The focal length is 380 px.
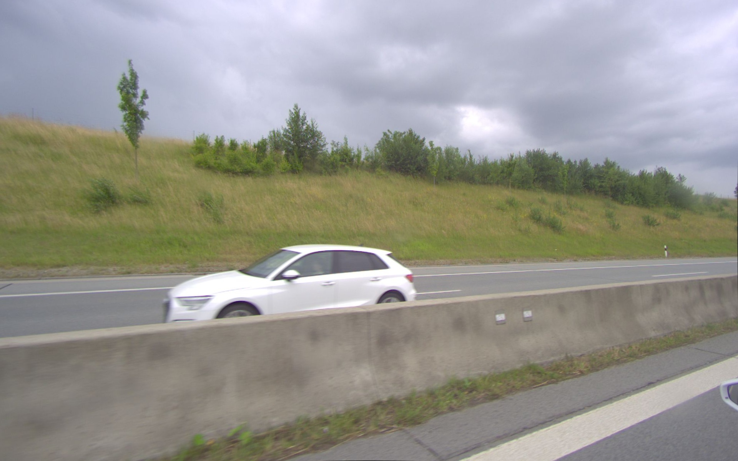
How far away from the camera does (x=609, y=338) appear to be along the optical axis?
16.8 feet

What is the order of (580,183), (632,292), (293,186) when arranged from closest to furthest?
(632,292)
(293,186)
(580,183)

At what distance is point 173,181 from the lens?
23350mm

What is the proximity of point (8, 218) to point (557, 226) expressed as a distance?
37.2m

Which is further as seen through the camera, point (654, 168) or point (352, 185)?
point (654, 168)

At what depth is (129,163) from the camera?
24302mm

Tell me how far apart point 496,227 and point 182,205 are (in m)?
23.0

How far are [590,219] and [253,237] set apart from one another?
1460 inches

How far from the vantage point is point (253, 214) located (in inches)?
865

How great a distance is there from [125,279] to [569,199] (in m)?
46.9

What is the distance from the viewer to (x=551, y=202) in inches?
1643

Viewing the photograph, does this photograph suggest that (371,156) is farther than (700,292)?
Yes

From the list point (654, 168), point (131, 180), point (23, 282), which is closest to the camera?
point (23, 282)

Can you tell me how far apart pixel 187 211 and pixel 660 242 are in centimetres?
4472

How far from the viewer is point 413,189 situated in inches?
1406

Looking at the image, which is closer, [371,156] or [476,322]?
[476,322]

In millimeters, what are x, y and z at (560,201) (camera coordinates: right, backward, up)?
(23518, -47024, 3798)

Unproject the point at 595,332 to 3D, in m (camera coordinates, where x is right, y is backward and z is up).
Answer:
(2.99, -5.07, -1.28)

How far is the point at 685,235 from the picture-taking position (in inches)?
1777

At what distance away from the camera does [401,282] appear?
687cm

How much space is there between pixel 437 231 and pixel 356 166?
47.7ft

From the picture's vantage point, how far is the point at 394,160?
41.4 metres

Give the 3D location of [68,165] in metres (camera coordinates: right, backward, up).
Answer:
(-17.32, -21.65, 3.71)
